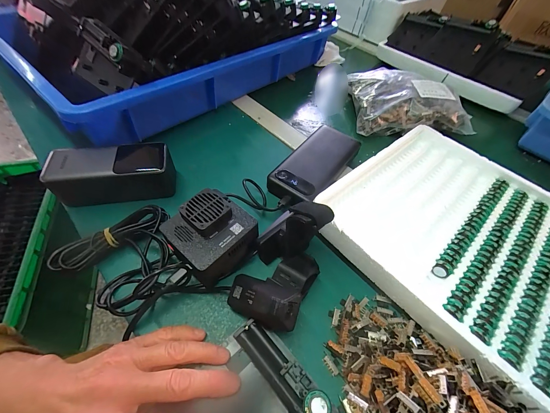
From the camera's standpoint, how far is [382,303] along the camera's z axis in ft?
0.857

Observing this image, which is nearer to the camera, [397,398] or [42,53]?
[397,398]

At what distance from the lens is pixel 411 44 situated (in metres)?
0.609

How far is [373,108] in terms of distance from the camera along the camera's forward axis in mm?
435

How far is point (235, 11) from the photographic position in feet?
1.198

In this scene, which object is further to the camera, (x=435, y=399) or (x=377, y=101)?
(x=377, y=101)

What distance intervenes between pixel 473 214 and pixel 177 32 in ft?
1.542

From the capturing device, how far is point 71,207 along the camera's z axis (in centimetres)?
30.2

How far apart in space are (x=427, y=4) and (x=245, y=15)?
651mm

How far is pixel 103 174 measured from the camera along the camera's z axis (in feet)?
0.915

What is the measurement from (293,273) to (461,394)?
0.154 metres

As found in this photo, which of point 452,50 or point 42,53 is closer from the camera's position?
point 42,53

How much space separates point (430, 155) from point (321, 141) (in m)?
0.182

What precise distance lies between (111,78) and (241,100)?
0.698 feet

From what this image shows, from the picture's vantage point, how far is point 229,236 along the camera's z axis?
0.798 feet

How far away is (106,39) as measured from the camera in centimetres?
30.5

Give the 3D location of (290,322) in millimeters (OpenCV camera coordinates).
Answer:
(13, 93, 200)

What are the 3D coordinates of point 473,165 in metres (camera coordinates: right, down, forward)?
(0.307, -0.064, 0.384)

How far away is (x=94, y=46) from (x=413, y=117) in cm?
48.5

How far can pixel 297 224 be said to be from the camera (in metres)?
0.235

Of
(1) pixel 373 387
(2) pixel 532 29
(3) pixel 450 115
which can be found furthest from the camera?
(2) pixel 532 29

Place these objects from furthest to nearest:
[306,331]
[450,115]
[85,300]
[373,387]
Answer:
[85,300] > [450,115] > [306,331] > [373,387]

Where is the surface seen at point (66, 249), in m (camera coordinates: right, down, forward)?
(-0.211, 0.043, 0.252)
